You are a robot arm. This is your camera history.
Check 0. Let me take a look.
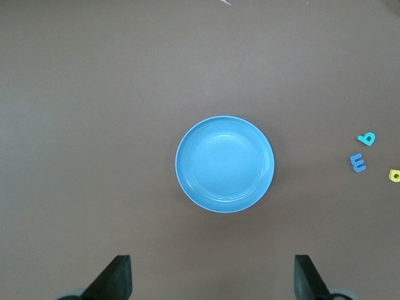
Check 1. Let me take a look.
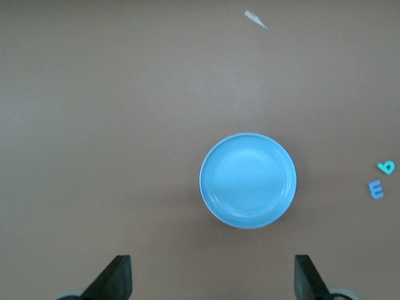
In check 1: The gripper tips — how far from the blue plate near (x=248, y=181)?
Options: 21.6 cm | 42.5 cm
42.5 cm
